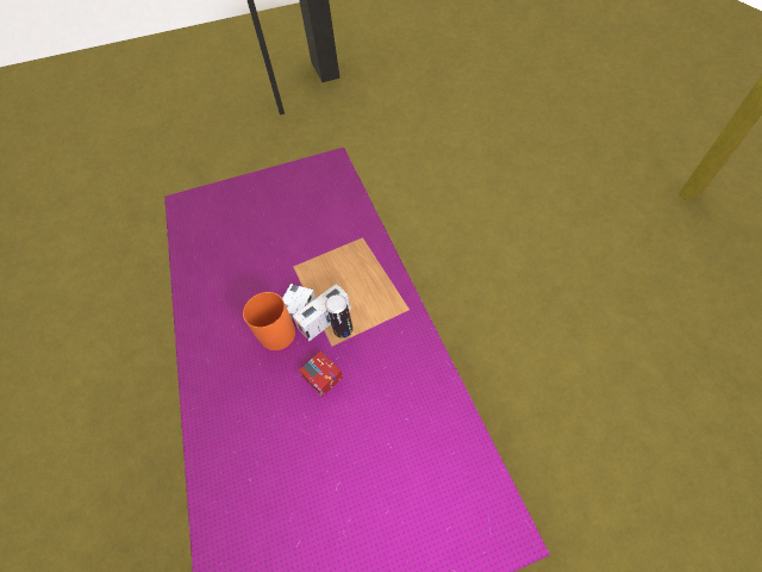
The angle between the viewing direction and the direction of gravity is 35 deg.
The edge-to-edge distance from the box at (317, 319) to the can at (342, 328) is 1 cm.
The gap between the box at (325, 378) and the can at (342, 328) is 7 cm.
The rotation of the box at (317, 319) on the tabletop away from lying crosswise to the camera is 42 deg.
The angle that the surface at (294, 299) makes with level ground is 0 deg.
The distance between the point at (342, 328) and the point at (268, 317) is 22 cm.
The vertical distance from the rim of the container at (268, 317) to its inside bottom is 12 cm.
